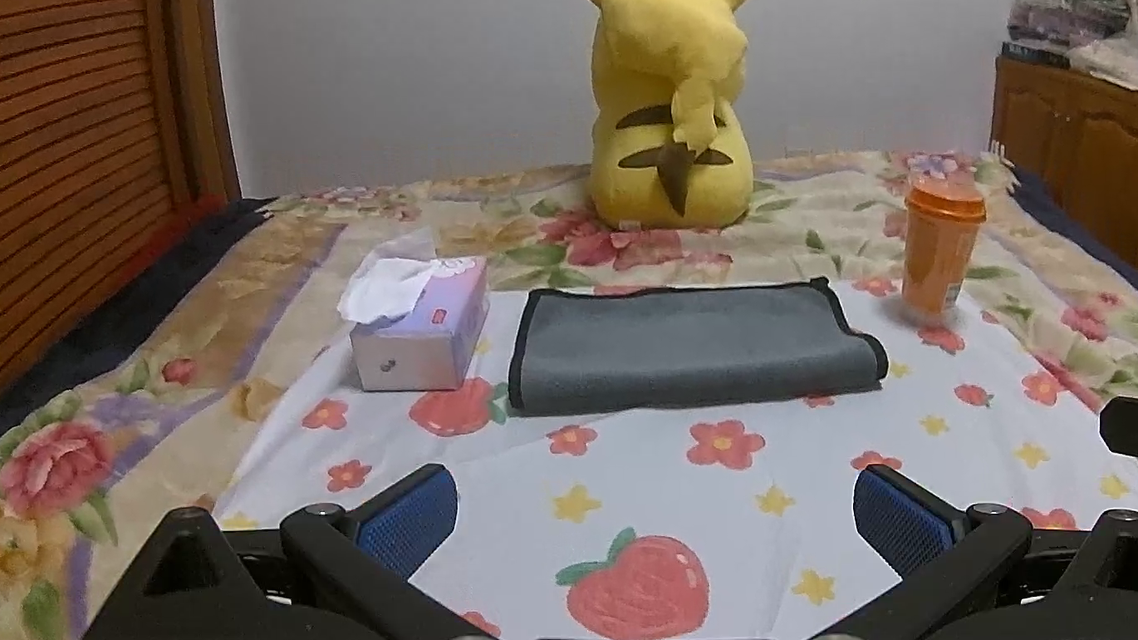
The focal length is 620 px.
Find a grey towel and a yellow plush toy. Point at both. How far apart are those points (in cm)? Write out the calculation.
Grey towel: at (688, 347), depth ≈ 51.5 cm
Yellow plush toy: at (671, 85), depth ≈ 77.0 cm
Difference in the image plane ≈ 33.4 cm
Depth difference = 77.0 - 51.5 = 25.5 cm
Distance = √(difference in the image plane² + depth difference²) = √(33.4² + 25.5²) = 42.0 cm
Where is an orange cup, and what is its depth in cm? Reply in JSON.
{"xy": [941, 251], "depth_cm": 53.4}
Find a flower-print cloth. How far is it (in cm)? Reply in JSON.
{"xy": [654, 475], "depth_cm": 39.7}
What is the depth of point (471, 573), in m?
0.32
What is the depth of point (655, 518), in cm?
36.4
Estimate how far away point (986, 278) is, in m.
0.71
